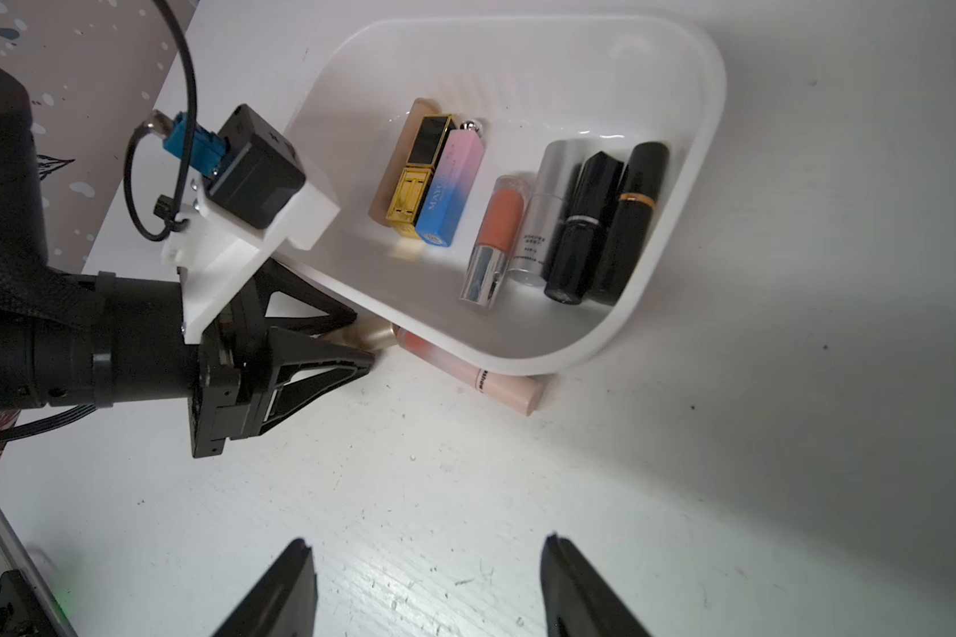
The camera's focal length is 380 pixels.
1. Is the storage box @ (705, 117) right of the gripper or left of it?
Right
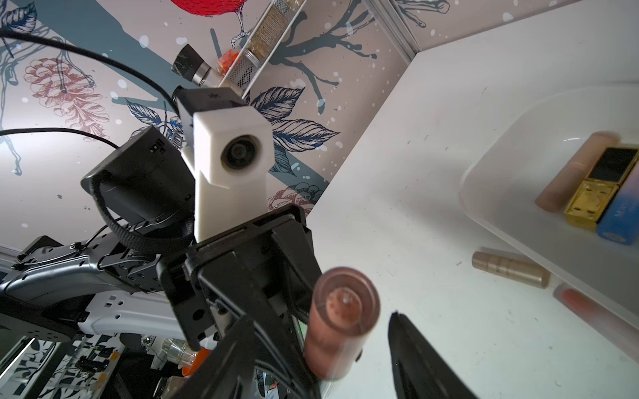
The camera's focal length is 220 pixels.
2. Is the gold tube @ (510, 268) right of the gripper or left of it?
Right
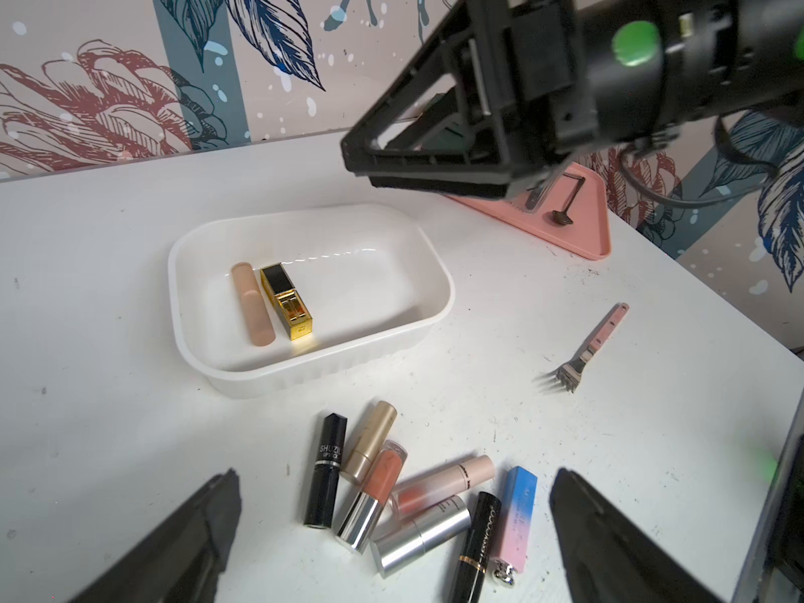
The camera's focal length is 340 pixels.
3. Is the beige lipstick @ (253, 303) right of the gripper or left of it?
Left
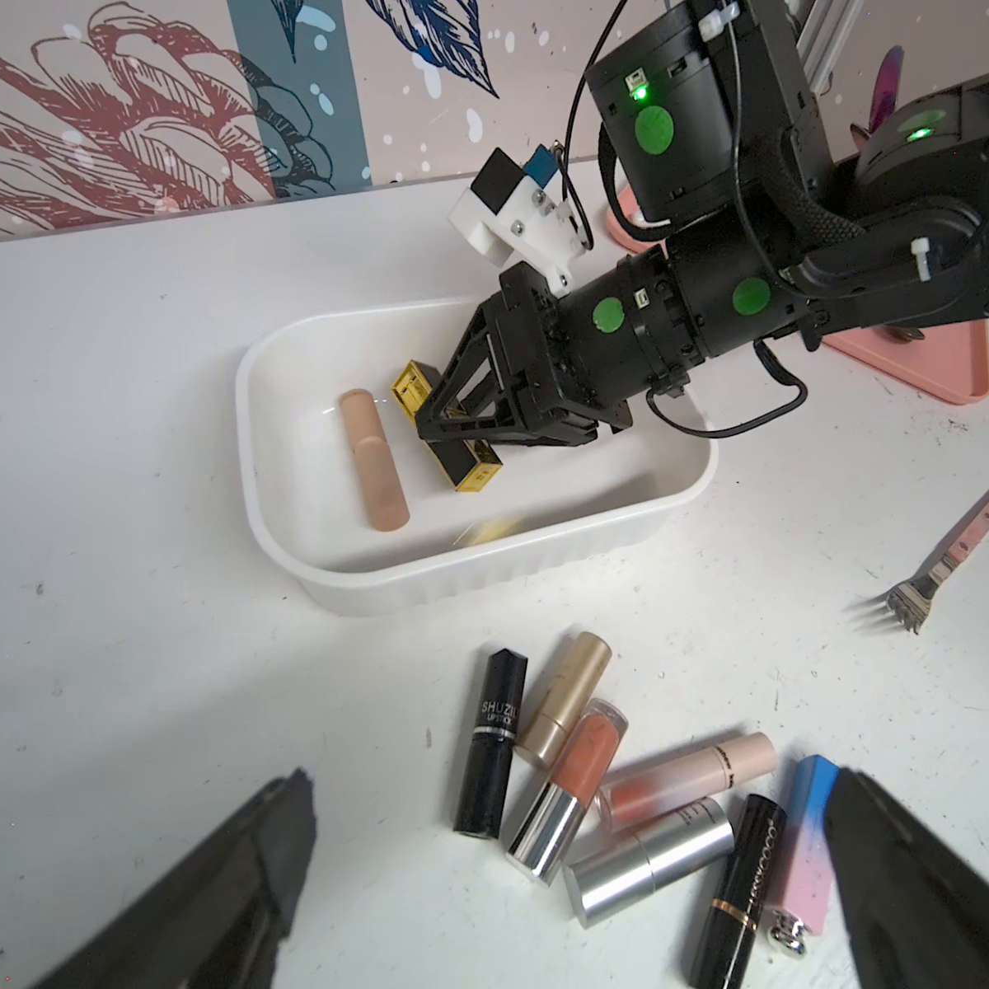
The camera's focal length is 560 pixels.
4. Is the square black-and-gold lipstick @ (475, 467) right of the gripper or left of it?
Left
